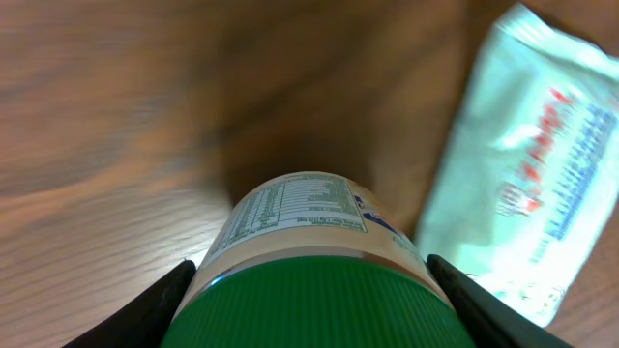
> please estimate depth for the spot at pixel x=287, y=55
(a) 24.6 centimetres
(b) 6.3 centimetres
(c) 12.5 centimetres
c
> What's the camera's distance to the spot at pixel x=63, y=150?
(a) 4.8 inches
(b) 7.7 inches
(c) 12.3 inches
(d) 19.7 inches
a
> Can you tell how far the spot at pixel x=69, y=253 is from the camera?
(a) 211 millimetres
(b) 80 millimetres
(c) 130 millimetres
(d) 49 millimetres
c
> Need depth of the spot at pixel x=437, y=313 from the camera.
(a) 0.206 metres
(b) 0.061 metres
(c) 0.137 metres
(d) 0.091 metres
b
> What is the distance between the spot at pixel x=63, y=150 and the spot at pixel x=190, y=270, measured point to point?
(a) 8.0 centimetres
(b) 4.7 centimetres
a
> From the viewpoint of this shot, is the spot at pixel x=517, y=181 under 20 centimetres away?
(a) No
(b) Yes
b
